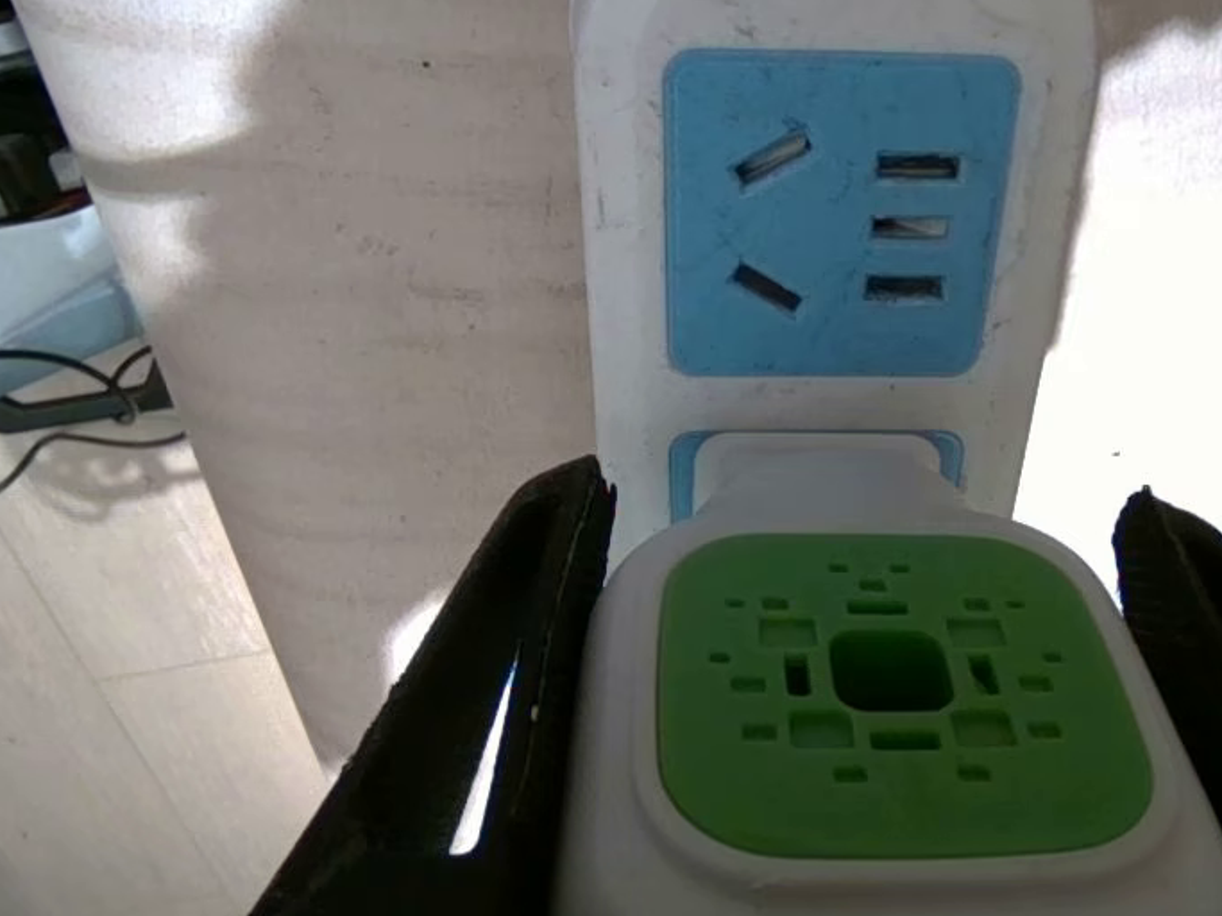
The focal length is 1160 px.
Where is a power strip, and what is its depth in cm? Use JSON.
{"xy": [834, 59], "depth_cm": 11.3}
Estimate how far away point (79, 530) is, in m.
1.09
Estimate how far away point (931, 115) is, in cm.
11.7
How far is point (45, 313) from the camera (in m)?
0.70
